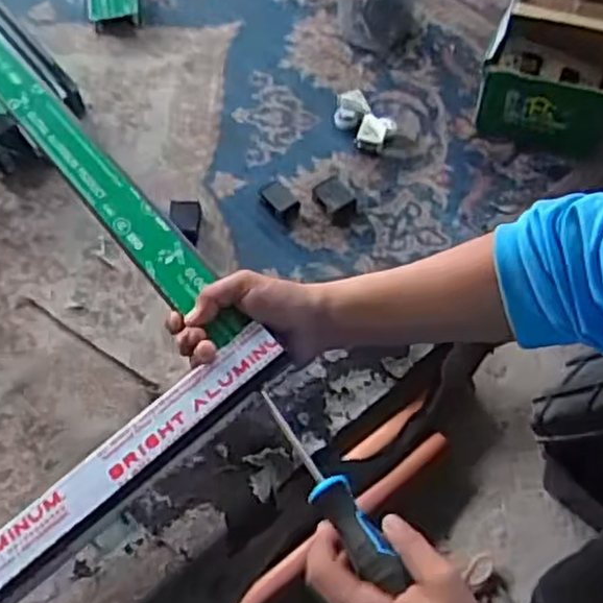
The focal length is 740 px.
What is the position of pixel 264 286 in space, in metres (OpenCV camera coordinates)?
(-0.029, -0.012, 0.581)

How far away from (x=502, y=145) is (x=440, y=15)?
0.249 meters

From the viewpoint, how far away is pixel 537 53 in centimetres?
88.3

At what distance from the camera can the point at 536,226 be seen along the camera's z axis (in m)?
0.516

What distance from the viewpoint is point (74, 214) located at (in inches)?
33.65

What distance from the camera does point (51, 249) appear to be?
834 millimetres

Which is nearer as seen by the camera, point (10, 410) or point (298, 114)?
point (10, 410)

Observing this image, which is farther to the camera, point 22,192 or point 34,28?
point 34,28

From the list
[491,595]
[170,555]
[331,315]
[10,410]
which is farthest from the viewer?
[491,595]

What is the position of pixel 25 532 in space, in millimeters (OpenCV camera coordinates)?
(-199, 166, 542)

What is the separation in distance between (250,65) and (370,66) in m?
0.159

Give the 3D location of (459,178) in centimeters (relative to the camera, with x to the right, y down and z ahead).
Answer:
(18.6, -14.4, 86.3)

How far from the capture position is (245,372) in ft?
1.874

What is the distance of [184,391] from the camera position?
0.569 m

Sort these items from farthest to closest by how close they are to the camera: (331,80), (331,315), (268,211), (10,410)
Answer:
(331,80)
(268,211)
(10,410)
(331,315)

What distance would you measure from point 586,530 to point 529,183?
85.0 cm

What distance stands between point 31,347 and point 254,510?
0.284 m

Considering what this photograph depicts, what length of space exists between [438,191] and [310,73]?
0.249 m

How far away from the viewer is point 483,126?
88.2cm

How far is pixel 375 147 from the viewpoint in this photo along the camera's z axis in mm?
886

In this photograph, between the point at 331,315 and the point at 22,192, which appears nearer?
the point at 331,315

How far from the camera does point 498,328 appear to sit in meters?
0.559

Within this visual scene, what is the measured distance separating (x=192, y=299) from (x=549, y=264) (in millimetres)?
276
